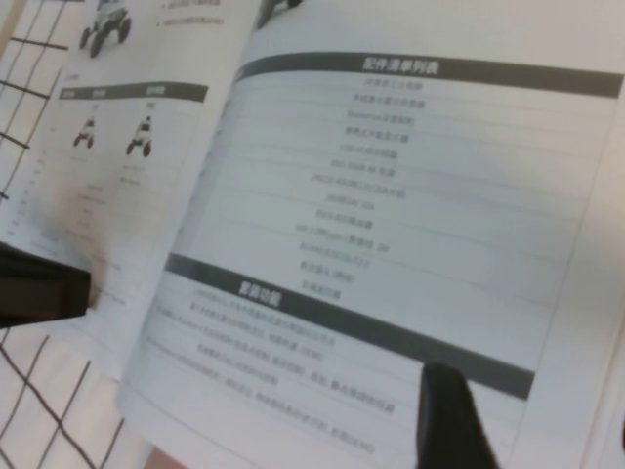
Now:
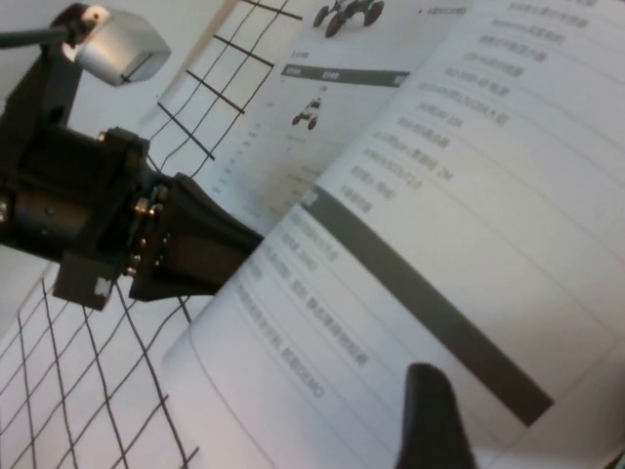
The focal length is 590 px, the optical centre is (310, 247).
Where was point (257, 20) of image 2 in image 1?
[27, 56]
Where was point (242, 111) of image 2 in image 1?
[27, 147]
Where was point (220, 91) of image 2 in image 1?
[4, 131]
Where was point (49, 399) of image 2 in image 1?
out of view
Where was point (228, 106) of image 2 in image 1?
[13, 144]
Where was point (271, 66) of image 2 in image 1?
[47, 97]
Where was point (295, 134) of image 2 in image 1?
[77, 154]
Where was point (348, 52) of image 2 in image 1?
[109, 70]
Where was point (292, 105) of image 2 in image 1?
[71, 126]
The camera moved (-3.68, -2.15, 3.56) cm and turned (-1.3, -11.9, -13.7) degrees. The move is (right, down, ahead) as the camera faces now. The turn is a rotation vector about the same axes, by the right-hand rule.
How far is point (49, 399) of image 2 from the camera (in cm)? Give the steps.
Match in image 1: out of view, so can't triangulate
Estimated depth ~ 43.6 cm
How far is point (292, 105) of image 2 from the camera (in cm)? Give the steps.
Match in image 1: (71, 126)
Lens distortion: small
With the camera's turn undone = (71, 126) rotated by (1.3, 11.9, 13.7) degrees = (237, 82)
Parallax in x = 237 - 292 = -55 px
Pixels from centre = 237 - 310 = -73 px
Depth = (focal length * move right - pixels from centre * move ahead) / parallax = (590 * (-3.68) - (-73) * 3.56) / (-55) = (-2171.2 - (-259.88)) / (-55) = -1911.32 / (-55) = 34.8 cm
